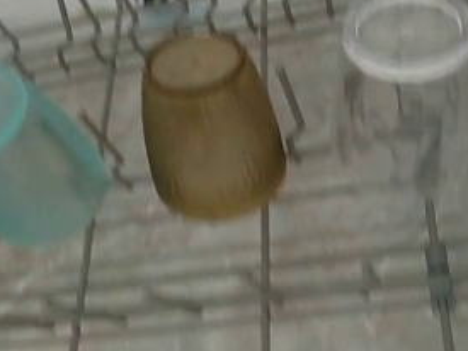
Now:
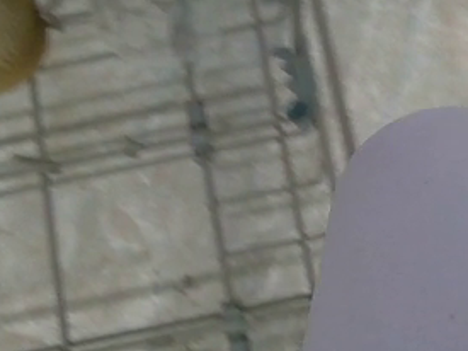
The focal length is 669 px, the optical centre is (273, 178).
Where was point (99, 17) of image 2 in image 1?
[339, 150]
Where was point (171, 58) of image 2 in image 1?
[411, 196]
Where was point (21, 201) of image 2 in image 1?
[236, 336]
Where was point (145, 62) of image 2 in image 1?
[379, 202]
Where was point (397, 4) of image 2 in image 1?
out of view
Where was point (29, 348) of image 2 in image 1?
out of view
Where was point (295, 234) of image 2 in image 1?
out of view
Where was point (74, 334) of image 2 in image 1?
out of view
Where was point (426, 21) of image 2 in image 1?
out of view
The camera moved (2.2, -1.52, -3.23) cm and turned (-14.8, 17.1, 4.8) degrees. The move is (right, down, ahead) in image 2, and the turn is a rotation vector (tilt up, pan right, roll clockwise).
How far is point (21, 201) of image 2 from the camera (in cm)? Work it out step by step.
In image 1: (236, 336)
Lens distortion: small
Corrected for the turn = (236, 336) rotated by (14.8, -17.1, -4.8) degrees = (36, 175)
Disparity in y = 175 - 201 = -26 px
Pixels from centre = 175 - 178 = -3 px
Depth = (focal length × move down - pixels from centre × move ahead) / disparity = (669 × (-1.52) - (-3) × (-3.23)) / (-26) = (-1016.88 - 9.69) / (-26) = -1026.57 / (-26) = 39.5 cm
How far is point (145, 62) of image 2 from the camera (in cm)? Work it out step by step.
In image 1: (379, 202)
Lens distortion: small
Corrected for the turn = (379, 202) rotated by (14.8, -17.1, -4.8) degrees = (171, 25)
Disparity in y = 25 - 62 = -37 px
Pixels from centre = 25 - 178 = -153 px
Depth = (focal length × move down - pixels from centre × move ahead) / disparity = (669 × (-1.52) - (-153) × (-3.23)) / (-37) = (-1016.88 - 494.19) / (-37) = -1511.07 / (-37) = 40.8 cm
